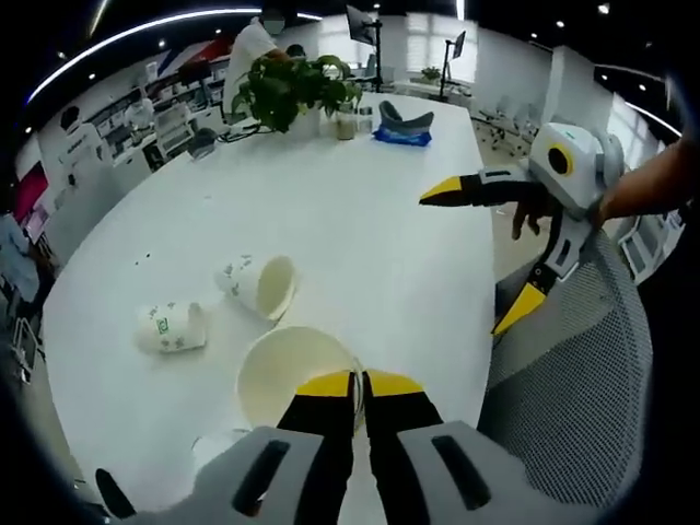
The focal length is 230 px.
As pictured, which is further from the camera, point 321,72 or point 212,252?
point 321,72

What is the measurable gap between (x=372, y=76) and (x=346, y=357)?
7.552ft

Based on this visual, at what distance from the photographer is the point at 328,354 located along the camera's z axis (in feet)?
0.417

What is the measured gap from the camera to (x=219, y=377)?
212mm

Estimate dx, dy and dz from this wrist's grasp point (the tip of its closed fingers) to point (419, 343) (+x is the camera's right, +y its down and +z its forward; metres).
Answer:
(0.075, 0.043, 0.122)

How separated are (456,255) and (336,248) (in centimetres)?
18.5

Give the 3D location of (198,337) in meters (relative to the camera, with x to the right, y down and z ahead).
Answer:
(-0.188, 0.090, 0.220)

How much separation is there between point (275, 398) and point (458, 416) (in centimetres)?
18.9

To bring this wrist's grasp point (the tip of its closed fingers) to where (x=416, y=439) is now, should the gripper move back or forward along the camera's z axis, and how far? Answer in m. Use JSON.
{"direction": "back", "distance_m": 0.074}

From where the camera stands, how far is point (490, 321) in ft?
0.847

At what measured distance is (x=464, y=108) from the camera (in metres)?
1.262

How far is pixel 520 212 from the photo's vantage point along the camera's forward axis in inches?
8.36

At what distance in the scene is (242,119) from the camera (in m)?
1.099

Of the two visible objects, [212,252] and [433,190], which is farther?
[212,252]

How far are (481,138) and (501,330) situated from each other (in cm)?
423.6

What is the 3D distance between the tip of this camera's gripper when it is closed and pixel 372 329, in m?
0.140

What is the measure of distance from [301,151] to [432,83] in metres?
3.777

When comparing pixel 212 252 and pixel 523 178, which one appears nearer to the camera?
pixel 523 178

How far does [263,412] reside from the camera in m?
0.107

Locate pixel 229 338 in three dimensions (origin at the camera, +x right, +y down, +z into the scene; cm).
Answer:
(-15.7, 9.5, 24.7)

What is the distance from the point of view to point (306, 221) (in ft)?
1.276

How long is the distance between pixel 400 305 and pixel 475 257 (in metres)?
0.154

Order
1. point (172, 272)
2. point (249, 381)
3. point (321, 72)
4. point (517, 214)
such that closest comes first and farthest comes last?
1. point (249, 381)
2. point (517, 214)
3. point (172, 272)
4. point (321, 72)

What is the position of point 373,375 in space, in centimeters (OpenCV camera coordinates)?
(0.8, 5.1, 9.6)

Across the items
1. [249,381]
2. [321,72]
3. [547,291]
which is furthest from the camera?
[321,72]

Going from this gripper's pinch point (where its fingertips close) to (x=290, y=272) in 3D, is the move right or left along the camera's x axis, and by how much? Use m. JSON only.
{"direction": "left", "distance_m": 0.078}

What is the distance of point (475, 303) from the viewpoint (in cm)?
27.7
